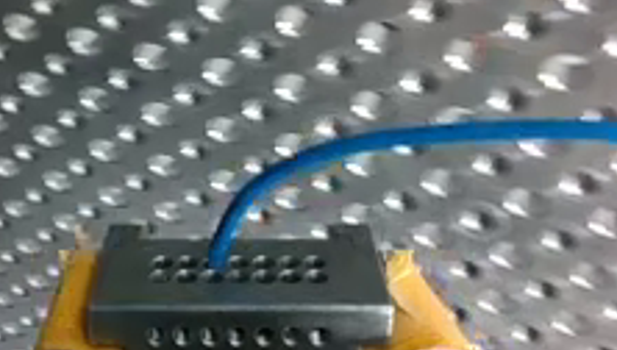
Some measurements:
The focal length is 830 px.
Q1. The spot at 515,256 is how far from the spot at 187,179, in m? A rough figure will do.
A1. approx. 0.09 meters

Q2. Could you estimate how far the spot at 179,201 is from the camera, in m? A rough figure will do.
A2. approx. 0.26 meters

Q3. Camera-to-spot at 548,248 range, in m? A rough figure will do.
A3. approx. 0.22 meters

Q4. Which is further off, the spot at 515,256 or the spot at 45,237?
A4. the spot at 45,237

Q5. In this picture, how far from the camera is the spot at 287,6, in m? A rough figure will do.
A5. approx. 0.20 meters

